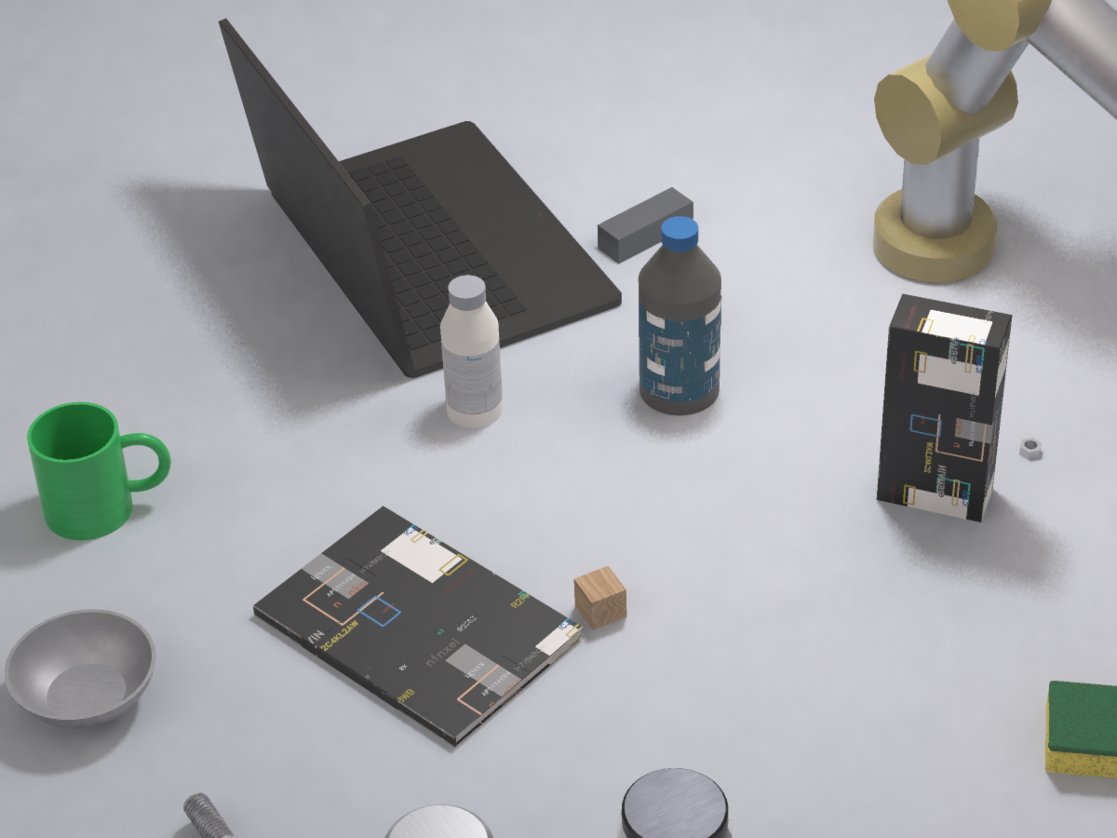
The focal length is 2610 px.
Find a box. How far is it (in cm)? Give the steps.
Location: (942, 406)
Opposite edges: (883, 401), (1001, 414)
Span in the image = √((1001 - 883)² + (414 - 401)²) = 119 px
True span ≈ 9.1 cm
Depth = focal length · true span / span in the image = 2610 · 9.1 / 119 = 199.6 cm
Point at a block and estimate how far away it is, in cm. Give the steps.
Location: (641, 224)
Opposite edges: (598, 249), (691, 201)
Span in the image = √((691 - 598)² + (249 - 201)²) = 105 px
True span ≈ 9.6 cm
Depth = focal length · true span / span in the image = 2610 · 9.6 / 105 = 238.6 cm
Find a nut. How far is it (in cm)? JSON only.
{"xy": [1032, 451], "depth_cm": 213.6}
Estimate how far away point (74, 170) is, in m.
2.481
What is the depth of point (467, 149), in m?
2.468
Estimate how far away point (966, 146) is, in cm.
224.7
